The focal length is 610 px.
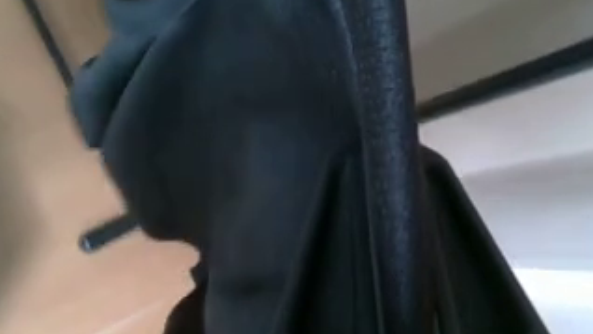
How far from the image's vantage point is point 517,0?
2.057ft

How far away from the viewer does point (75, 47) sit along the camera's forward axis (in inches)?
48.32

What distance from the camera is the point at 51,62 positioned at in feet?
3.933

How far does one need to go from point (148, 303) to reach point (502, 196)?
29.97 inches

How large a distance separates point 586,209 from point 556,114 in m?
0.124

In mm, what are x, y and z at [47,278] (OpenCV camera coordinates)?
(-468, 213, 1161)

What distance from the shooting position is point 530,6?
61.9cm

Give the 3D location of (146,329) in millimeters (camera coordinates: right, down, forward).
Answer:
(-301, 328, 1225)

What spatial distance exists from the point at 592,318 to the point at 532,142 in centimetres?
25.3

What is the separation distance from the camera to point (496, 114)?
0.738 meters

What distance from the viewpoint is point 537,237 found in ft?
2.550

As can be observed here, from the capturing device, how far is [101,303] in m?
1.196

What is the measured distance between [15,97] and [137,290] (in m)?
0.434

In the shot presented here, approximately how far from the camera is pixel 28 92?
1178mm

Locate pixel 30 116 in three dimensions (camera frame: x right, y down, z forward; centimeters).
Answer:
(-50.1, -9.5, 117.5)

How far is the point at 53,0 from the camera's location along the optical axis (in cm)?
121.9
